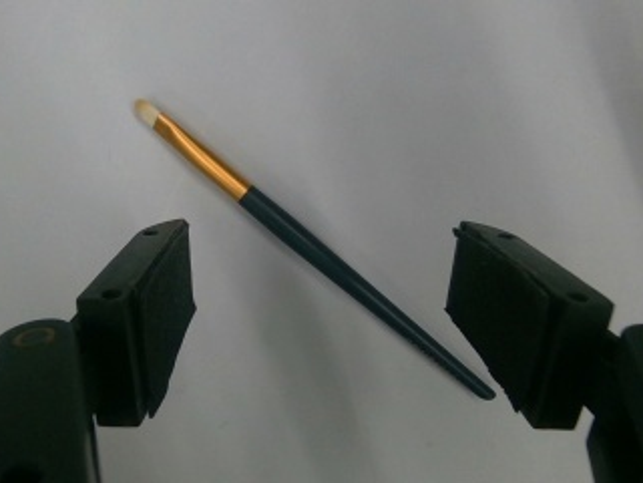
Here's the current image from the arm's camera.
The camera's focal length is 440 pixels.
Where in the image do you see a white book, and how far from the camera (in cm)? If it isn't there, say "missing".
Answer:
missing
